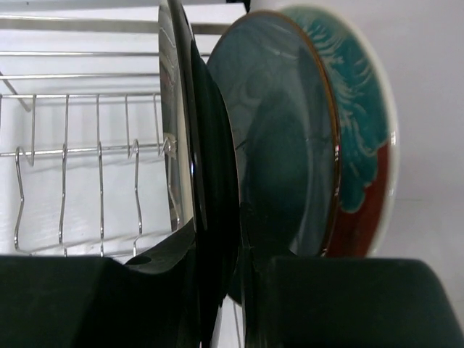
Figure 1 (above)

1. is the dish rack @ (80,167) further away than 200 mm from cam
yes
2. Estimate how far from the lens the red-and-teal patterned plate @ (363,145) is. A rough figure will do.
roughly 141 mm
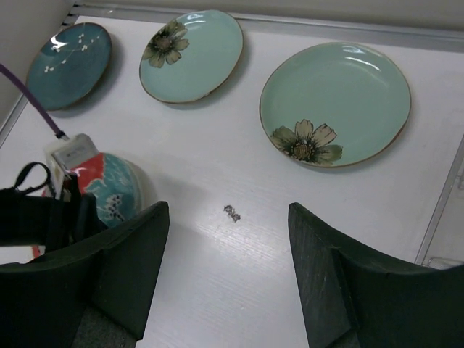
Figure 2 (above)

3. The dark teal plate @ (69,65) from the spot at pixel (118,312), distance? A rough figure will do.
roughly 671 mm
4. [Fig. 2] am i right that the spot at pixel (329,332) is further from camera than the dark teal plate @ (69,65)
no
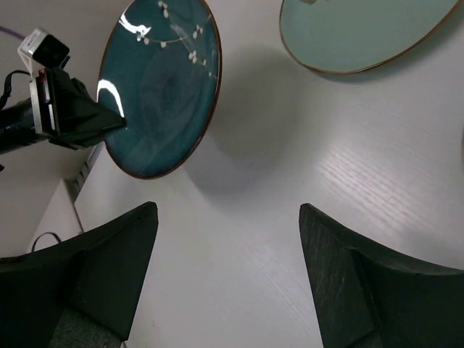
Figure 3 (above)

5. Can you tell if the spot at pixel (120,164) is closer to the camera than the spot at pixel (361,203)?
no
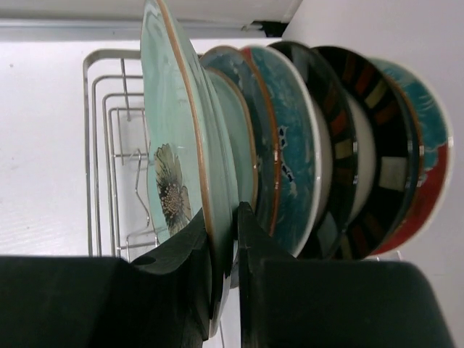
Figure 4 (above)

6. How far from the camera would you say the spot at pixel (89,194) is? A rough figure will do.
roughly 331 mm
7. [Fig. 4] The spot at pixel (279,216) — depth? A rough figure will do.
roughly 215 mm
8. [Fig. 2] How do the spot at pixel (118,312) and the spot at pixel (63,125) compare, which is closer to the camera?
the spot at pixel (118,312)
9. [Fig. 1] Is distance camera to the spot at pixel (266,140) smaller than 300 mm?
yes
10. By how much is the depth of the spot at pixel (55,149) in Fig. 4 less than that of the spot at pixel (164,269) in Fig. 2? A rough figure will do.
67 mm
